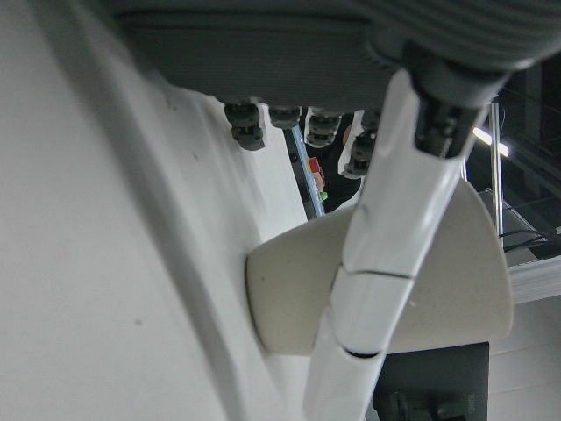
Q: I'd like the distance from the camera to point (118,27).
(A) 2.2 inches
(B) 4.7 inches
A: B
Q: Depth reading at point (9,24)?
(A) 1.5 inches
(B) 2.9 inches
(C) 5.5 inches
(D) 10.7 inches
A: B
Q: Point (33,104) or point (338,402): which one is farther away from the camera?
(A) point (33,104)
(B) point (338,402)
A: B
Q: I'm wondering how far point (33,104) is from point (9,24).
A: 0.6 inches
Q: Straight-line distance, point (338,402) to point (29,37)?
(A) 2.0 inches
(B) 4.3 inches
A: B
